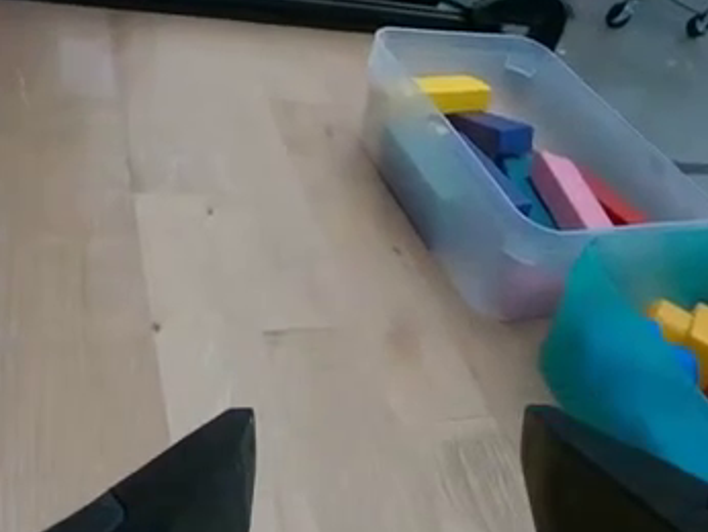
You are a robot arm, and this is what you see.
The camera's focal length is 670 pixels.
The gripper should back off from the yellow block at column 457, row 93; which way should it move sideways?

Left.

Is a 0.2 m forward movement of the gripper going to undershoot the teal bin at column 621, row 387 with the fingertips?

No.

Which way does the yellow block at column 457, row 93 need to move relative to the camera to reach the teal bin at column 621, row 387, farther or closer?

Closer.

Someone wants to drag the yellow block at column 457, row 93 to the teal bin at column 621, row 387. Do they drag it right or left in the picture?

Right.

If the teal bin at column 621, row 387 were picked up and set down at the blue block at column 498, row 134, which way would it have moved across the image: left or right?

Left.

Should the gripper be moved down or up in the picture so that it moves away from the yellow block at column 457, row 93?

Down.

